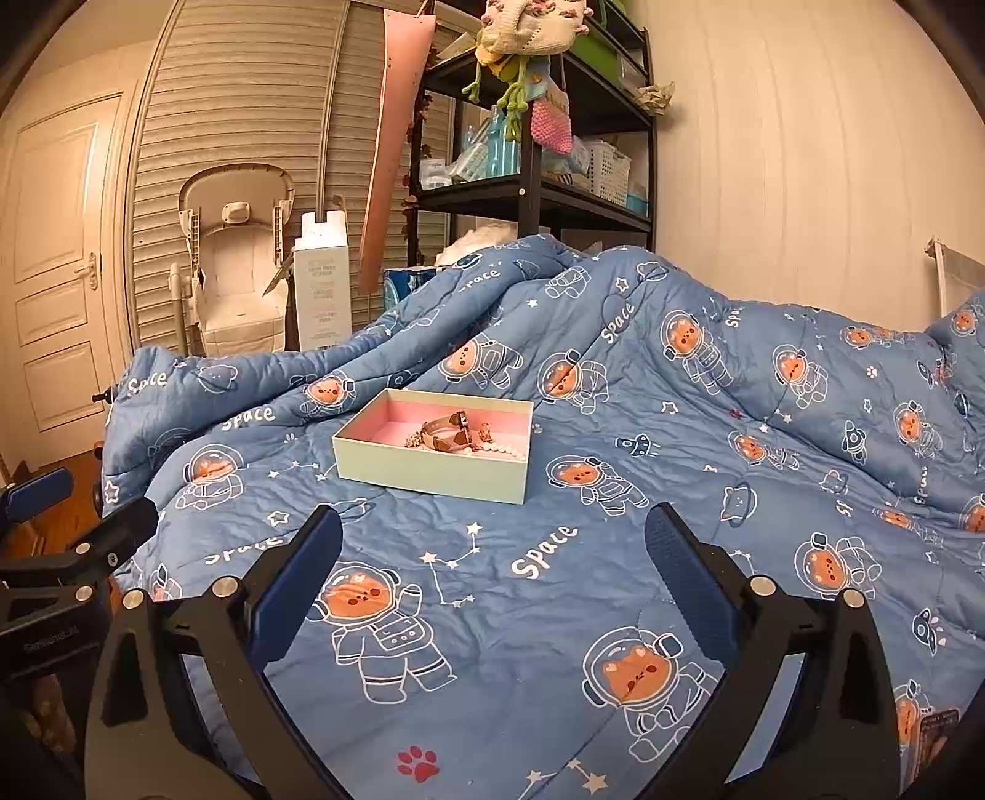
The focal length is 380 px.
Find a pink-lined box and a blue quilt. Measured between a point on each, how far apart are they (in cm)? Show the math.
Pink-lined box: pixel (370, 454), depth ≈ 36.1 cm
Blue quilt: pixel (514, 651), depth ≈ 20.1 cm
Gap across the image ≈ 17.1 cm
Depth gap = 36.1 − 20.1 = 16.0 cm
Distance = √(gap across the image² + depth gap²) = √(17.1² + 16.0²) = 23.4 cm
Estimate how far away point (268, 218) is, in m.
1.156
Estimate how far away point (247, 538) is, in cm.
26.4
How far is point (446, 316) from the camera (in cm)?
55.2
